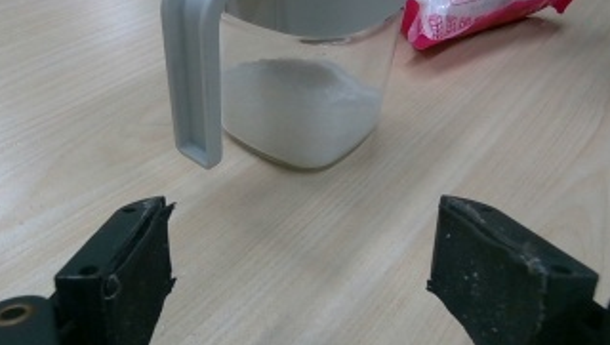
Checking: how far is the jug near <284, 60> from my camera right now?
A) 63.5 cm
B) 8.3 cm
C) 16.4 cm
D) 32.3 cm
C
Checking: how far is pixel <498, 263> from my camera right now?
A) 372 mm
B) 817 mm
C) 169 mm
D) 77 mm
D
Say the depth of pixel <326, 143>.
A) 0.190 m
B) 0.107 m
A
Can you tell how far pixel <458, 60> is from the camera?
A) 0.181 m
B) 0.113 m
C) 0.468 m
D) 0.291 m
D
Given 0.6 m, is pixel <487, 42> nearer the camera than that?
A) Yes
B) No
A
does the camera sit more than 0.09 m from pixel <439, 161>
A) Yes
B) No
A
